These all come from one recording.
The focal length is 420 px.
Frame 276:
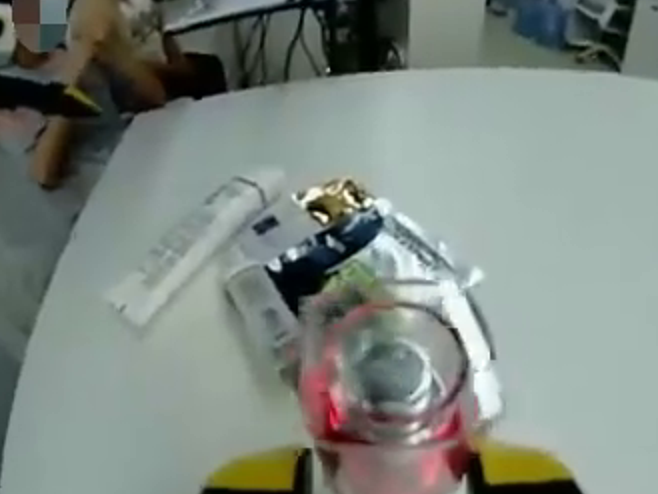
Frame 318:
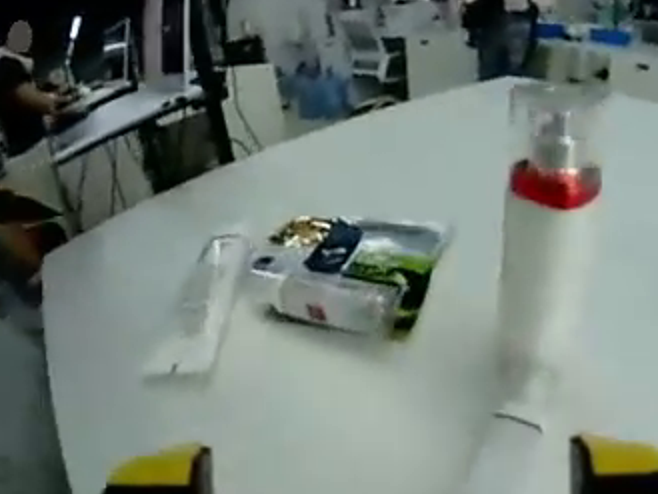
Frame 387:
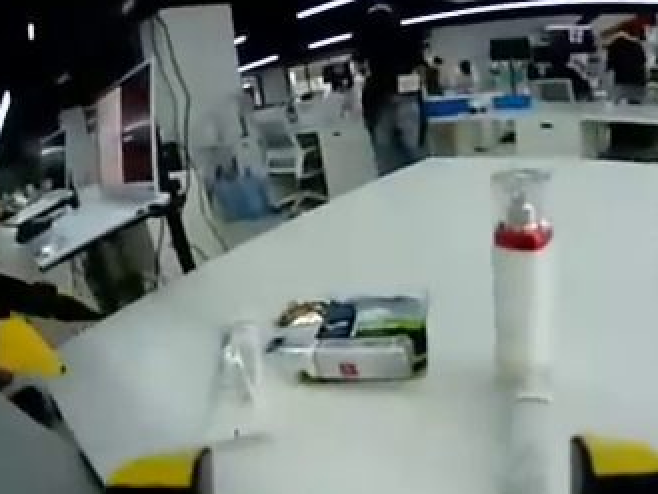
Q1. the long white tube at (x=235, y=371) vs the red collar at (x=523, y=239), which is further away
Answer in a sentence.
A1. Seen from the camera, of the long white tube at (x=235, y=371) and the red collar at (x=523, y=239) the further one is the long white tube.

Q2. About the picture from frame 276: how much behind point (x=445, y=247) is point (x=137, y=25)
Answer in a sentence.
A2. Depth-wise, point (x=137, y=25) exceeds point (x=445, y=247) by 92.0 cm.

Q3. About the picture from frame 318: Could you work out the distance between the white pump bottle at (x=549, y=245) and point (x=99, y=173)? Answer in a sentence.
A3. distance from the white pump bottle at (x=549, y=245) to point (x=99, y=173) is roughly 201.2 cm

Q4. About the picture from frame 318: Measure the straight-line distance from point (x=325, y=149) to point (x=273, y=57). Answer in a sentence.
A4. Going straight from point (x=325, y=149) to point (x=273, y=57) covers 407.5 cm.

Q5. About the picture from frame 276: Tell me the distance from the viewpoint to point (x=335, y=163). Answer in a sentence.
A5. Point (x=335, y=163) lies at roughly 42.5 cm from the camera.

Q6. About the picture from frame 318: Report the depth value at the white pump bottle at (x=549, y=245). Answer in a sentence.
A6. The camera sees the white pump bottle at (x=549, y=245) at a depth of 16.7 cm.

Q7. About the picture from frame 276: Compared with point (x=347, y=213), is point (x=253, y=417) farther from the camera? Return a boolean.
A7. False

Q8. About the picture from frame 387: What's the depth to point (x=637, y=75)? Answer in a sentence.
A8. Relative to the camera, point (x=637, y=75) sits at a depth of 289.1 cm.

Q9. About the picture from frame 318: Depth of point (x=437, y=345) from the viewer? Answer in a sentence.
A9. Point (x=437, y=345) is at a depth of 26.1 cm.

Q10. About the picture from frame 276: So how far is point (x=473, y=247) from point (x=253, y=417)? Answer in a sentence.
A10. The distance separating point (x=473, y=247) and point (x=253, y=417) is roughly 20.8 cm.

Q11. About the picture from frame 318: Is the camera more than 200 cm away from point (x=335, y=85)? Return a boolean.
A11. True

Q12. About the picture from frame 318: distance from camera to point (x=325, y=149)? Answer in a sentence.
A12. From where the picture was taken, point (x=325, y=149) is about 65.0 cm away.

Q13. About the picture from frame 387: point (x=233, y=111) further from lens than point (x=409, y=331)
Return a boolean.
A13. True

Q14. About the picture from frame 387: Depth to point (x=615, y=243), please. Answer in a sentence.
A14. Point (x=615, y=243) sits 47.8 cm from the camera.

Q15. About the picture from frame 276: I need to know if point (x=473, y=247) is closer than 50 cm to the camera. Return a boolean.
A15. True

